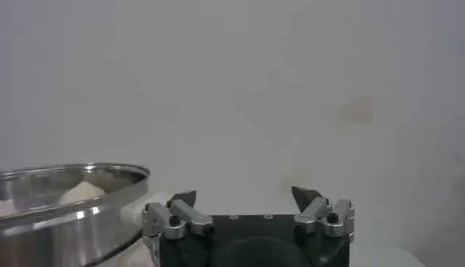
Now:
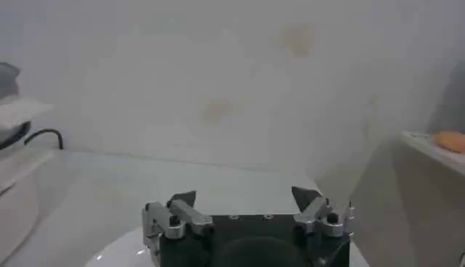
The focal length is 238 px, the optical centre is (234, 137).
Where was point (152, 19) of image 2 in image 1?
[229, 114]
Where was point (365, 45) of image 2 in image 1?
[430, 104]
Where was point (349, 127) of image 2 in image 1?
[438, 187]
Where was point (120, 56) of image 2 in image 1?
[205, 147]
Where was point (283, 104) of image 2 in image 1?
[358, 171]
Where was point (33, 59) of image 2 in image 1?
[140, 158]
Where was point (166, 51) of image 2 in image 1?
[242, 138]
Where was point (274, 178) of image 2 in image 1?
[364, 251]
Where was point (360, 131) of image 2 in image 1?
[454, 190]
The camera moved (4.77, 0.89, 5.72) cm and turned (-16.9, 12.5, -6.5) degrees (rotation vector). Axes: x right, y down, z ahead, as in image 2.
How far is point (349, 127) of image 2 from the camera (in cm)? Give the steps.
Match in image 1: (438, 187)
Lens distortion: small
Corrected for the turn = (438, 187) rotated by (16.9, -12.5, 6.5) degrees = (355, 130)
Shift in x = 355 - 349 = 6 px, too small to triangulate
Depth ≈ 59.2 cm
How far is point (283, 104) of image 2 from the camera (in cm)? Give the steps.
Match in image 1: (358, 171)
Lens distortion: small
Corrected for the turn = (358, 171) rotated by (16.9, -12.5, 6.5) degrees = (297, 110)
Shift in x = 297 - 283 = 14 px
Pixels from centre = 297 - 234 = 63 px
Depth = (focal length * move right - pixels from centre * move ahead) / shift = (238 * 4.77 - 63 * 5.72) / 14 = (1135.26 - 360.36) / 14 = 774.9 / 14 = 55.4 cm
